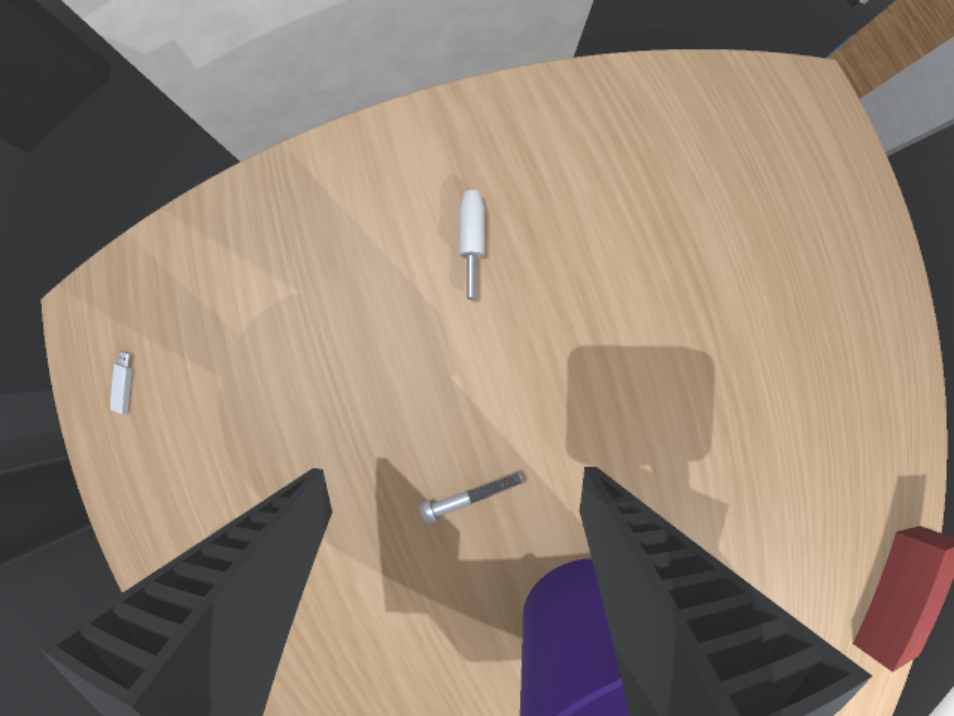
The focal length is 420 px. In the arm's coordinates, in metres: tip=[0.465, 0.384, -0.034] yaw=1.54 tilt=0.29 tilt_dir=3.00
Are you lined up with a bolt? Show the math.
Bolt: pixel (465, 498)
Going straight down, the gripper lands at: (455, 464)
Gap right in the picture ≈ 0.003 m
Gap up in the picture ≈ -0.012 m
Picture right, in the arm's axes = (cos(yaw), sin(yaw)) = (cos(1.54), sin(1.54)) = (0.031, 1.000)
Picture up, in the arm's axes = (-sin(yaw), cos(yaw)) = (-1.000, 0.031)
Move = gap right × picture right + gap up × picture up = 0.003 × (0.031, 1.000) + (-0.012) × (-1.000, 0.031) = (0.012, 0.003) m
Goal = tip + move = (0.465, 0.384) + (0.012, 0.003) = (0.477, 0.387) m
Length of the move = √(0.012² + 0.003²) = 0.012 m
Lined up (within 0.02 m)? 0.012 < 0.02, so yes
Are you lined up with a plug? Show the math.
Plug: pixel (471, 236)
Going straight down, the gripper lands at: (455, 464)
Gap right in the picture ≈ 0.007 m
Gap up in the picture ≈ 0.091 m
Picture right, in the arm's axes = (cos(yaw), sin(yaw)) = (cos(1.54), sin(1.54)) = (0.031, 1.000)
Picture up, in the arm's axes = (-sin(yaw), cos(yaw)) = (-1.000, 0.031)
Move = gap right × picture right + gap up × picture up = 0.007 × (0.031, 1.000) + 0.091 × (-1.000, 0.031) = (-0.091, 0.010) m
Goal = tip + move = (0.465, 0.384) + (-0.091, 0.010) = (0.374, 0.394) m
Length of the move = √((-0.091)² + 0.010²) = 0.092 m
Lined up (within 0.02 m)? 0.092 ≥ 0.02, so no
